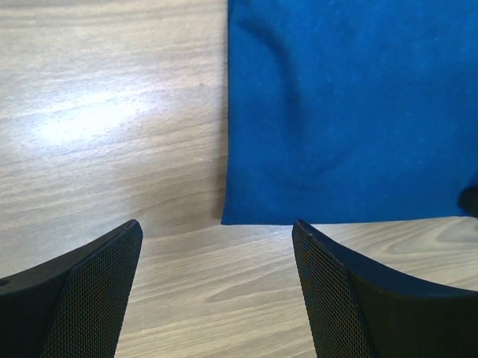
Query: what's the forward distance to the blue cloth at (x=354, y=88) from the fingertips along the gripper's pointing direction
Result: 0.097 m.
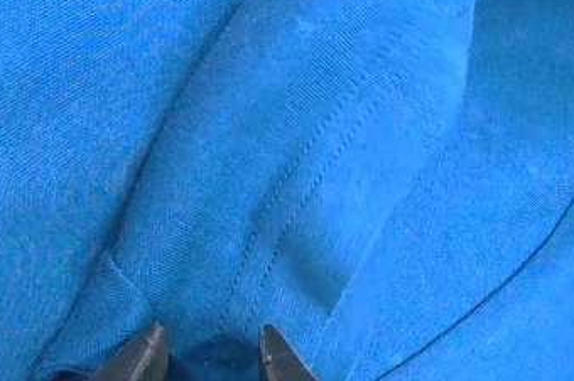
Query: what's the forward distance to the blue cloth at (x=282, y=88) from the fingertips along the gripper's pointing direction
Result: 0.035 m.
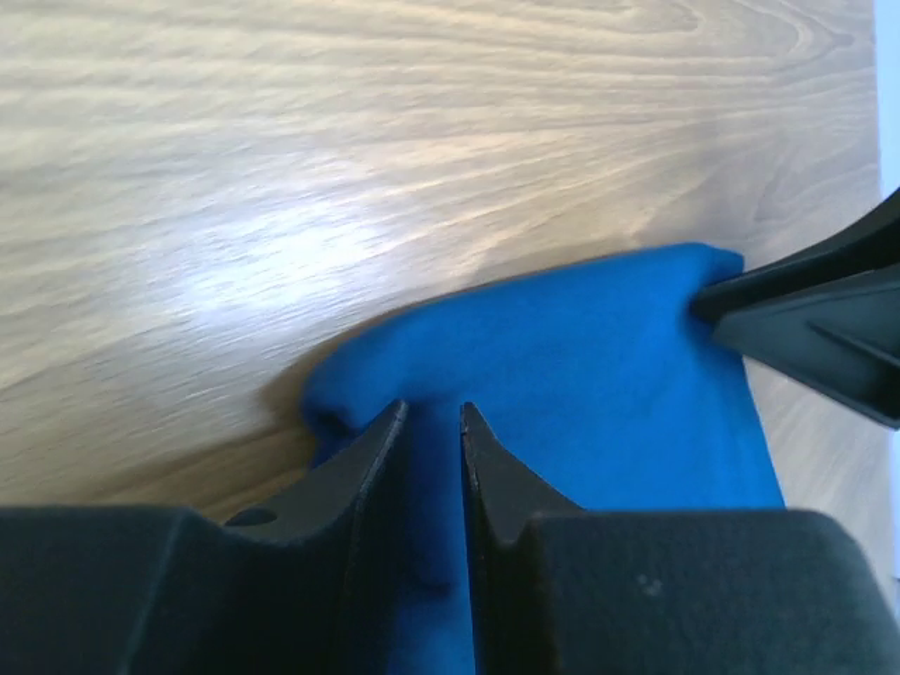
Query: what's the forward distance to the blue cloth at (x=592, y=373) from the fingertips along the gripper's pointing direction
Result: 0.039 m.
